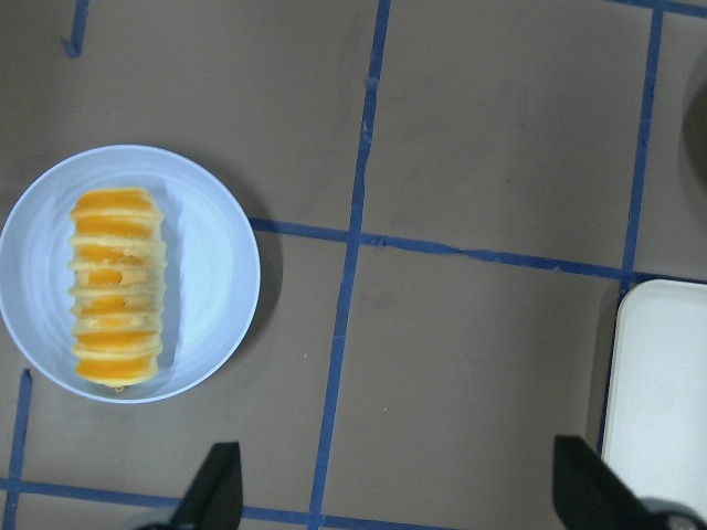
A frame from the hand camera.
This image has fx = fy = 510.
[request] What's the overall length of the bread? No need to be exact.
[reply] 15 centimeters
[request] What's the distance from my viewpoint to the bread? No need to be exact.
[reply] 38 centimeters
